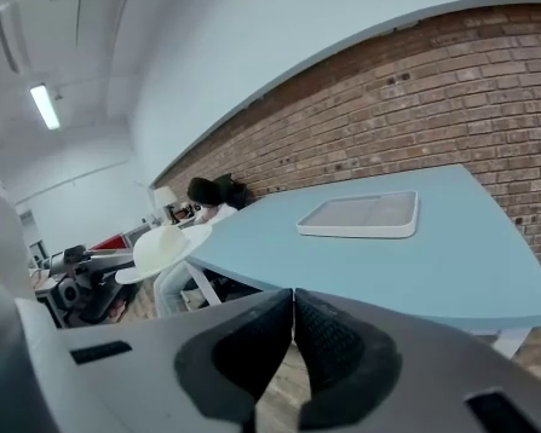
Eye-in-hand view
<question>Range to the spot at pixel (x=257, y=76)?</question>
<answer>90.7 centimeters.</answer>
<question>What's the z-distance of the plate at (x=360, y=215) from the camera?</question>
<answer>44.7 centimeters.</answer>
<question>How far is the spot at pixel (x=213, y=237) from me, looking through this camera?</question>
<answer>82.6 centimeters.</answer>
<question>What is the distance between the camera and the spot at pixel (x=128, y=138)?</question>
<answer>340.4 centimeters.</answer>
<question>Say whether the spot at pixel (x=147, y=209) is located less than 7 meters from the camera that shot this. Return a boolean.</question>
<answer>True</answer>
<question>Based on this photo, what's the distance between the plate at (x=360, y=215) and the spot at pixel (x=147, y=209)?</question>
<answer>425.5 centimeters.</answer>
